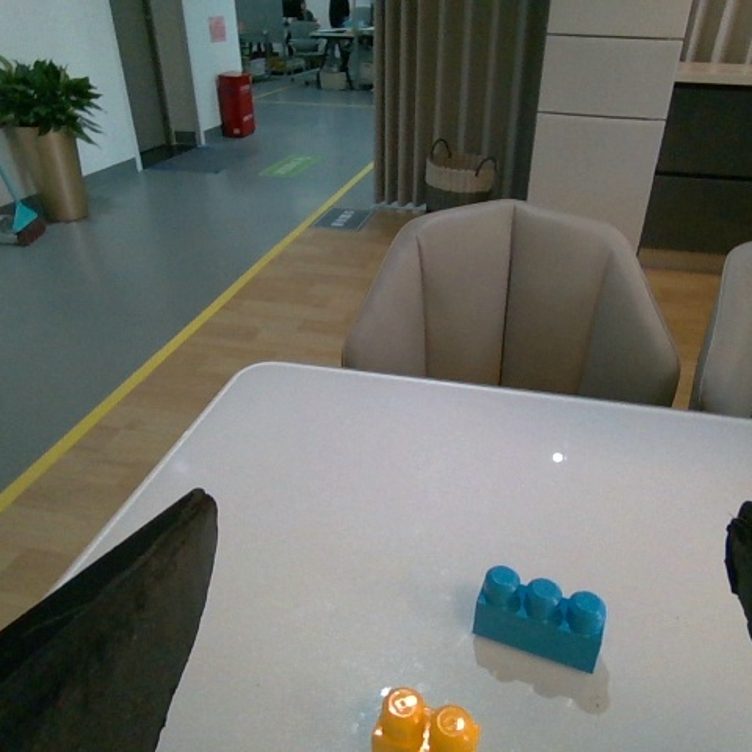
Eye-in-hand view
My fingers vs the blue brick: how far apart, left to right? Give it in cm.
Right: 7.8 cm
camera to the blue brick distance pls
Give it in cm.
Around 45.4 cm
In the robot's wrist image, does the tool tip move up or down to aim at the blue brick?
Down
